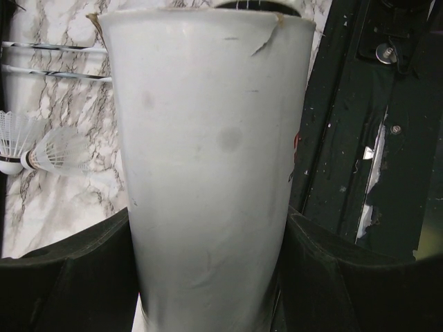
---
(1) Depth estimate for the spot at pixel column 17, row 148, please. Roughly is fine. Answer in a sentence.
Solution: The range from the camera to the spot at pixel column 17, row 148 is 33 cm.
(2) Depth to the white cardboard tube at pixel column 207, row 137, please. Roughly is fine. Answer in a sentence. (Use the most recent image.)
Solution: The camera is separated from the white cardboard tube at pixel column 207, row 137 by 7 cm.
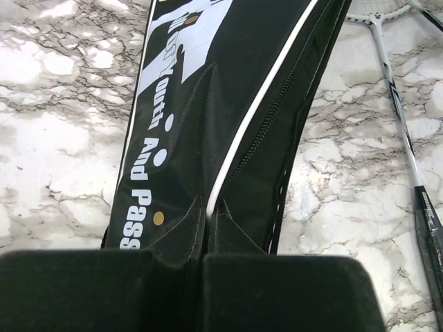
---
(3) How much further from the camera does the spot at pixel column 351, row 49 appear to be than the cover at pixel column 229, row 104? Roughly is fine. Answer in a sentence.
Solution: Measured from the camera, the spot at pixel column 351, row 49 sits behind the cover at pixel column 229, row 104 by 19 cm.
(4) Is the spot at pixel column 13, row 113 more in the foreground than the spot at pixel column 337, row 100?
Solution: yes
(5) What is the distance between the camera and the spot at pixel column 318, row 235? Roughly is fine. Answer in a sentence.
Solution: From the viewpoint of this photo, the spot at pixel column 318, row 235 is 29 cm away.
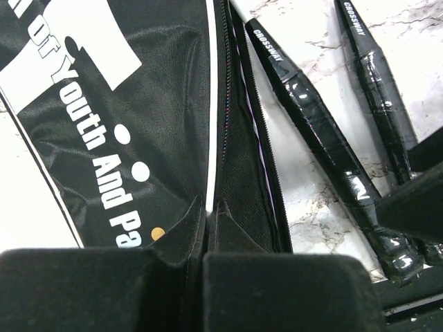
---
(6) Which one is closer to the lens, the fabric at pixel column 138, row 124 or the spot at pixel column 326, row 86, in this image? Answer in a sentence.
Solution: Between the fabric at pixel column 138, row 124 and the spot at pixel column 326, row 86, the lens is nearest to the fabric at pixel column 138, row 124.
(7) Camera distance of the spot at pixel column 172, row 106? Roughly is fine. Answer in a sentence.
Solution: The image puts the spot at pixel column 172, row 106 at a depth of 17 cm.
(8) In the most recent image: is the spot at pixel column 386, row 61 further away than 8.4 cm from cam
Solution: yes
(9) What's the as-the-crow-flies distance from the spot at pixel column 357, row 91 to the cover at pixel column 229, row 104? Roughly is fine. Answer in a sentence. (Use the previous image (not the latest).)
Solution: distance from the spot at pixel column 357, row 91 to the cover at pixel column 229, row 104 is roughly 25 cm
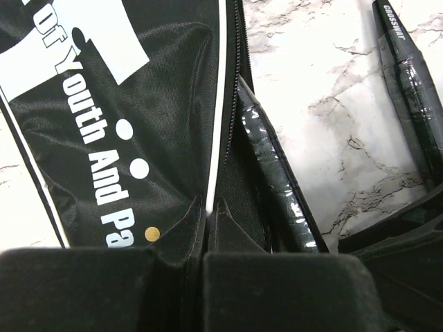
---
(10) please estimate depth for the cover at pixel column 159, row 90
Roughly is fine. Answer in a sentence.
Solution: Measured from the camera, the cover at pixel column 159, row 90 is 18 cm away.
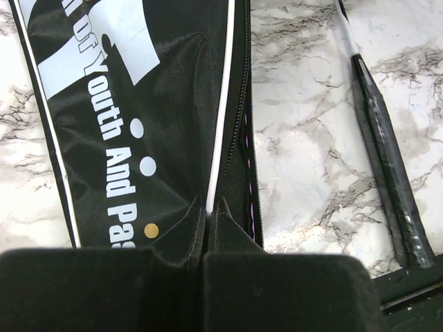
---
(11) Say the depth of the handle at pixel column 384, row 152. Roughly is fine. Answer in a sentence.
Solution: The depth of the handle at pixel column 384, row 152 is 25 cm.
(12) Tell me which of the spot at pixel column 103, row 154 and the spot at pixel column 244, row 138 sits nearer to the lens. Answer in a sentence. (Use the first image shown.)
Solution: Looking at the spot at pixel column 103, row 154 and the spot at pixel column 244, row 138, what sits nearer the lens is the spot at pixel column 244, row 138.
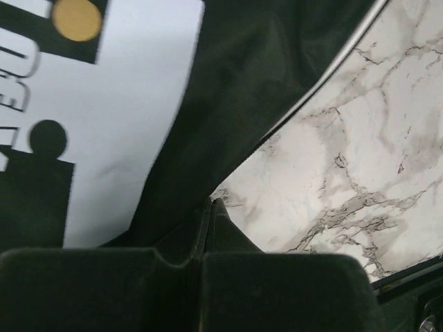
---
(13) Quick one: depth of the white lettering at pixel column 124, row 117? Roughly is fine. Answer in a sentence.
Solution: Along the camera's viewing axis, the white lettering at pixel column 124, row 117 is 13 cm out.
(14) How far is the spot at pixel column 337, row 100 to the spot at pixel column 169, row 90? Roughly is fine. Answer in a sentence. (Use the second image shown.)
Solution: The segment joining the spot at pixel column 337, row 100 and the spot at pixel column 169, row 90 has a length of 22 cm.
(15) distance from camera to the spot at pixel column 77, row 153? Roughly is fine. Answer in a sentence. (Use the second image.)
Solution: Measured from the camera, the spot at pixel column 77, row 153 is 28 cm away.
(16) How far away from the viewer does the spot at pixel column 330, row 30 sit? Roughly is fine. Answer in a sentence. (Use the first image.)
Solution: In camera coordinates, the spot at pixel column 330, row 30 has a depth of 35 cm.
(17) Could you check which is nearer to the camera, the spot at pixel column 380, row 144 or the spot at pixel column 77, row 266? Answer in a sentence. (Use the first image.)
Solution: Of the spot at pixel column 77, row 266 and the spot at pixel column 380, row 144, the one nearer the lens is the spot at pixel column 77, row 266.
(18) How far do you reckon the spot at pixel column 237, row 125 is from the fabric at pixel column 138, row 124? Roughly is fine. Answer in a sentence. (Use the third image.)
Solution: The real-world distance between the spot at pixel column 237, row 125 and the fabric at pixel column 138, row 124 is approximately 7 cm.
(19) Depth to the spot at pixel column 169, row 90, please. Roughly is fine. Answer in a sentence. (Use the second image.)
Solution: The spot at pixel column 169, row 90 is at a depth of 19 cm.
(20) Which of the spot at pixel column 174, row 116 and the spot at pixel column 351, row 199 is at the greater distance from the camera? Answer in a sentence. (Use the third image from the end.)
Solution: Between the spot at pixel column 174, row 116 and the spot at pixel column 351, row 199, the more distant from the lens is the spot at pixel column 351, row 199.
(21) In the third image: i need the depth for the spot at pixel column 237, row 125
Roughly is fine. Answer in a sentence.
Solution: From where the picture was taken, the spot at pixel column 237, row 125 is about 19 cm away.
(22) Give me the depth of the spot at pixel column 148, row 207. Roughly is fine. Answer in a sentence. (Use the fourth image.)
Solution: The spot at pixel column 148, row 207 sits 17 cm from the camera.
